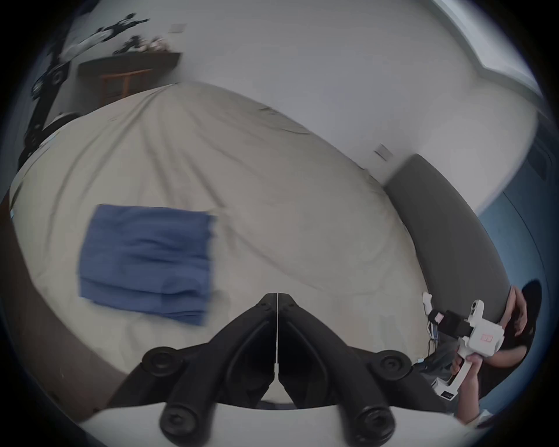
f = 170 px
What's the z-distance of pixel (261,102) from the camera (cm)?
Roughly 107.5 cm.
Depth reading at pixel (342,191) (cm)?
Roughly 76.9 cm from the viewpoint.
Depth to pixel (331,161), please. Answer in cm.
Maybe 97.2 cm.
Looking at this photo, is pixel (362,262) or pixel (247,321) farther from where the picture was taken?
Pixel (362,262) is the farther one.
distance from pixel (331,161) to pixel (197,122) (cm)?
It's about 79.0 cm.
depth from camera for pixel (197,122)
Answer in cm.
Around 52.5 cm.
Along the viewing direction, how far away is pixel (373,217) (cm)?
Maybe 80.1 cm.
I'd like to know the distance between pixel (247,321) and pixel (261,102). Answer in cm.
Just about 142.8 cm.
